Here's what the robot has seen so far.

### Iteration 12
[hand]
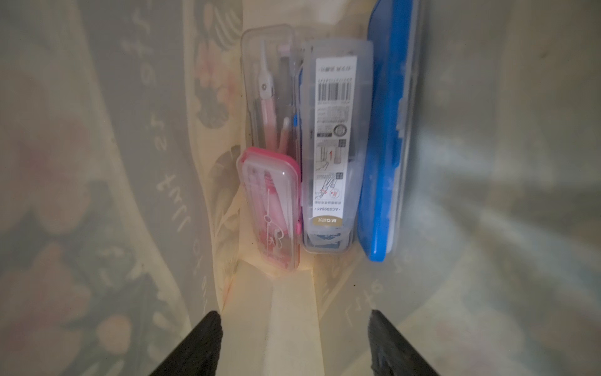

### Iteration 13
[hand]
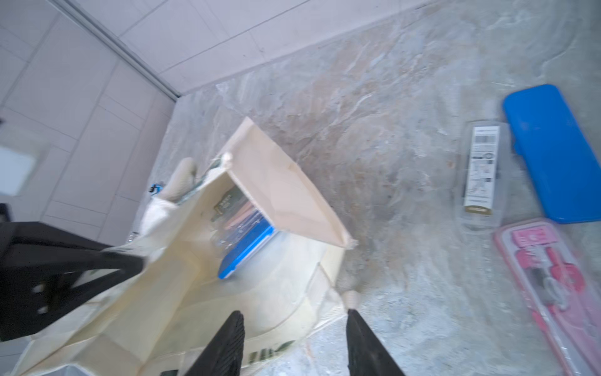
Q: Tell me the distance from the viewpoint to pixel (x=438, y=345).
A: 24.2 cm.
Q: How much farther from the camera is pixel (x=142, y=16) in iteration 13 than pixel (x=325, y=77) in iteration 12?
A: 39.0 cm.
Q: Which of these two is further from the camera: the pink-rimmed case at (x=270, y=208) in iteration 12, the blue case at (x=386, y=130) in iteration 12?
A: The pink-rimmed case.
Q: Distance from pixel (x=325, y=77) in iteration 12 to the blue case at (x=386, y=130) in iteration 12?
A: 4.9 cm.
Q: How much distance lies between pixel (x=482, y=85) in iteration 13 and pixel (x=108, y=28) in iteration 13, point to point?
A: 86.2 cm.
